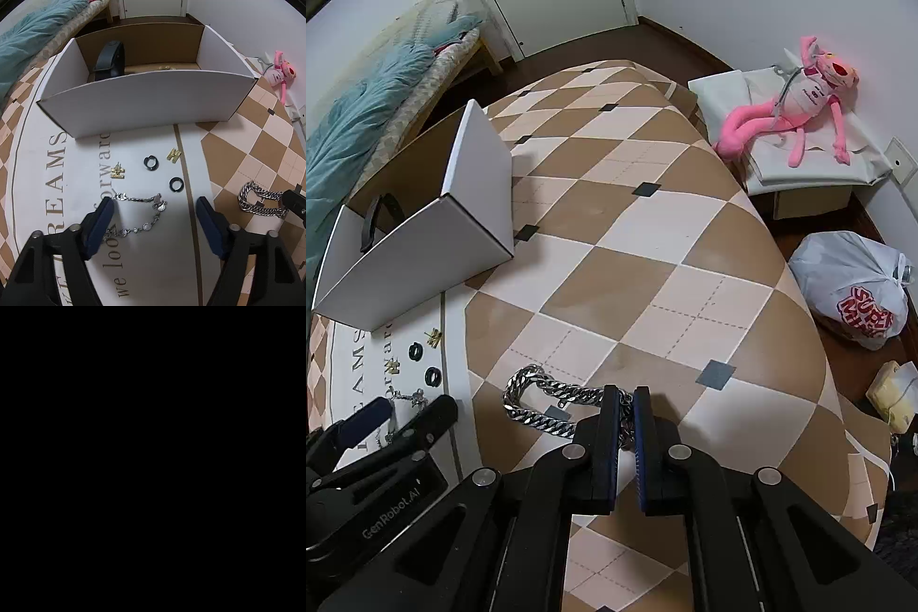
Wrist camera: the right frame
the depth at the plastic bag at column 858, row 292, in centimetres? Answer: 36.0 cm
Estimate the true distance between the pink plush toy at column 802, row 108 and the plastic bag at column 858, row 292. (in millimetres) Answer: 412 mm
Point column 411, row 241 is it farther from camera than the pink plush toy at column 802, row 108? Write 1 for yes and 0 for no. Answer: 0
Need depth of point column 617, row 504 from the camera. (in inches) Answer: 4.5 in
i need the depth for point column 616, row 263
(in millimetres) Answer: 160 mm
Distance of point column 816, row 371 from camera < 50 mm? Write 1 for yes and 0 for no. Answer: 0
